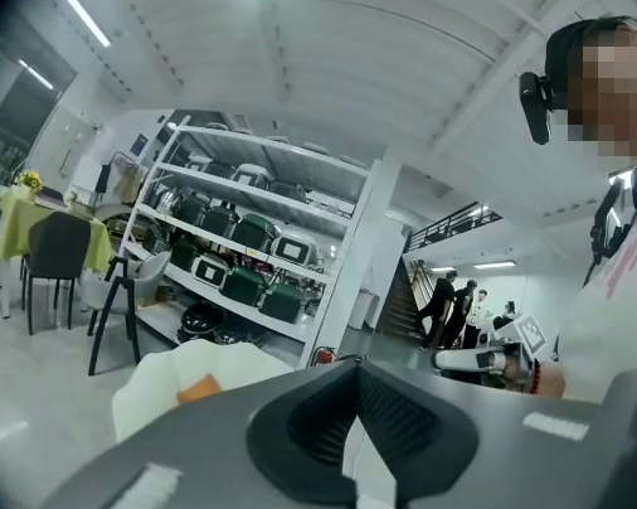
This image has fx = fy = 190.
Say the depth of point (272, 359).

I'd estimate 3.0 feet.

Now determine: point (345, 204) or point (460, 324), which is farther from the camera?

Point (460, 324).

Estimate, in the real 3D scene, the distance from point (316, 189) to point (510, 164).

They're about 7.1 feet apart.

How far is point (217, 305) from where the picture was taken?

5.3 feet, roughly.

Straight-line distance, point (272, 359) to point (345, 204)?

Close to 5.3 feet.

